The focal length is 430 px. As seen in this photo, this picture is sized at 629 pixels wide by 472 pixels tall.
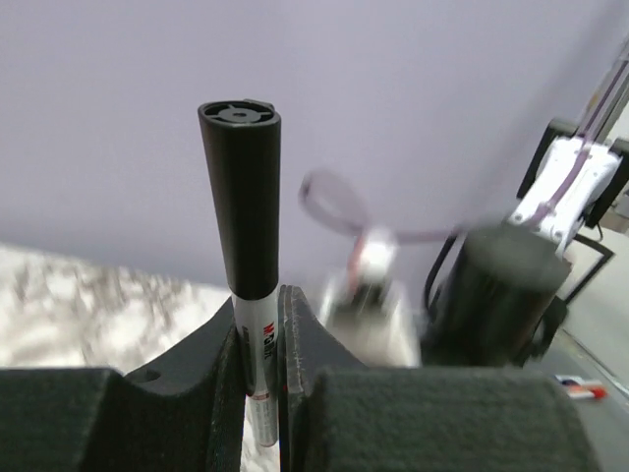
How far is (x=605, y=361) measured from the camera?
231.1cm

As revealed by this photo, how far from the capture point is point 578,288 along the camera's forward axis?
1.78 metres

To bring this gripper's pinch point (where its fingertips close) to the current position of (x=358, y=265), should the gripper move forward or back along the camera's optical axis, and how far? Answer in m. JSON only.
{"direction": "forward", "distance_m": 0.072}

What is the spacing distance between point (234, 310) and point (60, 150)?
61.6cm

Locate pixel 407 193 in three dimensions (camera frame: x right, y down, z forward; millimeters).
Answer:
(154, -71, 725)

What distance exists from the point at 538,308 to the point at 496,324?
0.02m

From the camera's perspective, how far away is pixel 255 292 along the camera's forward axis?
0.10 metres

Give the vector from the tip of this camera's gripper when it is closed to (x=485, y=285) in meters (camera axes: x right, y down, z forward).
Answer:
(0.115, 0.008, 0.104)

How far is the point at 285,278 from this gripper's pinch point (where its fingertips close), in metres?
0.61

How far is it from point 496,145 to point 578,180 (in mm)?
315

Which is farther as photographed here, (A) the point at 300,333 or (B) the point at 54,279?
(B) the point at 54,279

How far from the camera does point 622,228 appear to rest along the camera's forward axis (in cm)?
79.9

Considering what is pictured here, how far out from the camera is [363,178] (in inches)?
27.46

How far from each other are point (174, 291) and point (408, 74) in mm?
479

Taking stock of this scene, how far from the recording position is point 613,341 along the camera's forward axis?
2.30 meters

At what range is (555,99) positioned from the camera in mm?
695

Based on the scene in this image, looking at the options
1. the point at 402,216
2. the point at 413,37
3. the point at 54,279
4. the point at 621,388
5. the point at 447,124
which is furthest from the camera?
the point at 621,388

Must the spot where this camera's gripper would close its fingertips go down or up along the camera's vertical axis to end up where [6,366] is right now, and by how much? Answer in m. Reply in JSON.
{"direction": "down", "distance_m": 0.118}

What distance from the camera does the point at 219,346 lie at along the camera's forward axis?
89 mm

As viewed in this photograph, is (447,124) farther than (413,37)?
Yes

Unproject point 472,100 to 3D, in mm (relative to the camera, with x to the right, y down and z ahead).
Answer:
(241, -207, 670)

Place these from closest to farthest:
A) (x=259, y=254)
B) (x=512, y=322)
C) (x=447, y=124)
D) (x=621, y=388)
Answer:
(x=259, y=254), (x=512, y=322), (x=447, y=124), (x=621, y=388)

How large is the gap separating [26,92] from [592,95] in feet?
2.75

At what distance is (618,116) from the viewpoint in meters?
0.68

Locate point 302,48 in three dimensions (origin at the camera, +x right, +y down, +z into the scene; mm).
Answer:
(-18, -260, 593)

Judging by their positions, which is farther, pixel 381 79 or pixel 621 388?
pixel 621 388

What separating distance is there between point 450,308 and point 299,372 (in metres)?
0.22
